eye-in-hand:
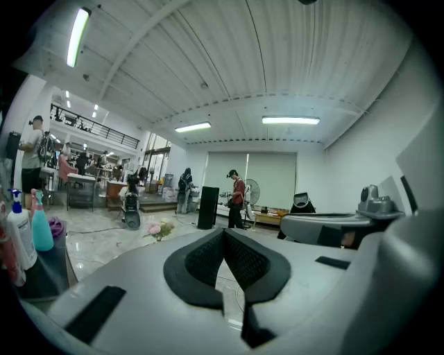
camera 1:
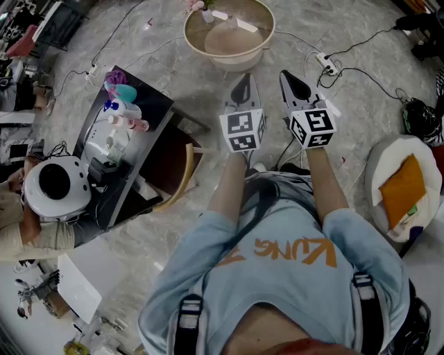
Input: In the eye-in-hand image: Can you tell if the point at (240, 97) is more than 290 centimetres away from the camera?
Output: No.
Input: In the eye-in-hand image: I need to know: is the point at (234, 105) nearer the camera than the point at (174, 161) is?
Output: Yes.
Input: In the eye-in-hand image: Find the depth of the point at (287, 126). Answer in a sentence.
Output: The estimated depth of the point at (287, 126) from the camera is 241 centimetres.
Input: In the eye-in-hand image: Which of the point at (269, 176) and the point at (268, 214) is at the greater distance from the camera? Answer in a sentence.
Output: Between the point at (269, 176) and the point at (268, 214), the more distant from the lens is the point at (269, 176).
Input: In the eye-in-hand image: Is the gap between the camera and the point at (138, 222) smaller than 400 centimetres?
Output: Yes.
